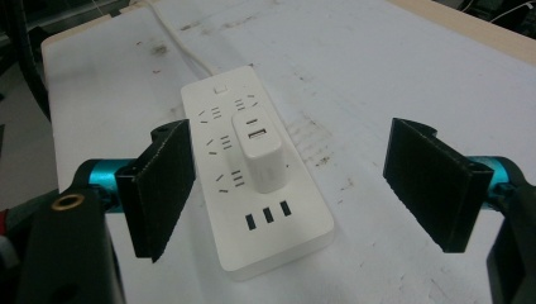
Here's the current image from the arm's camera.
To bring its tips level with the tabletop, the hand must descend 5.0 in.
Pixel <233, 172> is 1.2 in above the tabletop.
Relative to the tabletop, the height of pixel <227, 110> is 1.2 in.
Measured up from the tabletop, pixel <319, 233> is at 1.2 in.
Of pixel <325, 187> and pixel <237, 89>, pixel <237, 89> is higher.
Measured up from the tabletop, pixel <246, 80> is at 1.2 in.
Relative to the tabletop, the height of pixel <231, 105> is 1.2 in.
